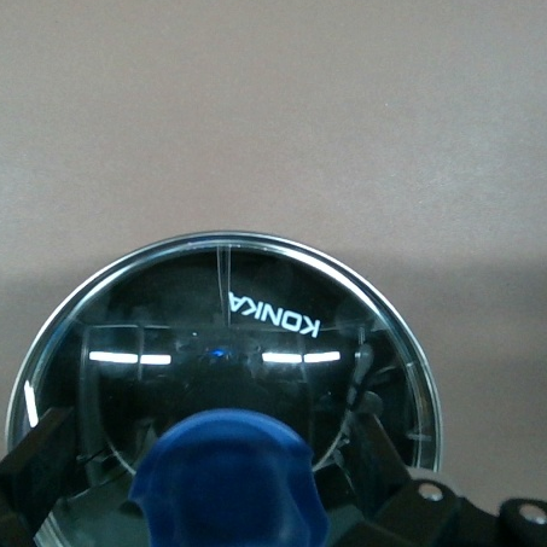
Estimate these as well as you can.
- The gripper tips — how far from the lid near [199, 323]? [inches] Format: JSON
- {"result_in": 1.7}
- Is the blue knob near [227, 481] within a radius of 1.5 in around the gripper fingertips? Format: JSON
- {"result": true}
